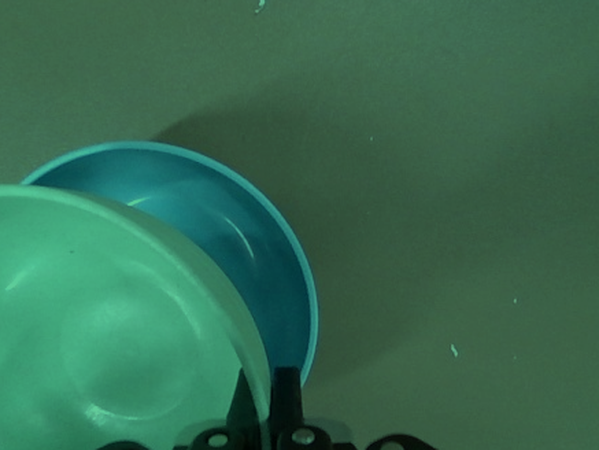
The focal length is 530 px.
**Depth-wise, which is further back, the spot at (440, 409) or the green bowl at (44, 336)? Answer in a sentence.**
The spot at (440, 409), it's more distant.

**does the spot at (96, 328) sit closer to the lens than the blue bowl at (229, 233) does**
Yes

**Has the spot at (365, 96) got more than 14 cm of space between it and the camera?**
Yes

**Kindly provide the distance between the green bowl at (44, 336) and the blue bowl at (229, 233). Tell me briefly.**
8.4 cm or so.

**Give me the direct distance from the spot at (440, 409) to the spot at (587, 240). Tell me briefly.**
Just about 10.8 cm.

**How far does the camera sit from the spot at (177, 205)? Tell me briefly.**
Estimated at 23.4 cm.

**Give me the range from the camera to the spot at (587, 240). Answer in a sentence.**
Its depth is about 24.4 cm.

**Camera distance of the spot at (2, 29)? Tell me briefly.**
Roughly 23.5 cm from the viewpoint.

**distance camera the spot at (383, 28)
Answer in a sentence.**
That's 22.7 cm.

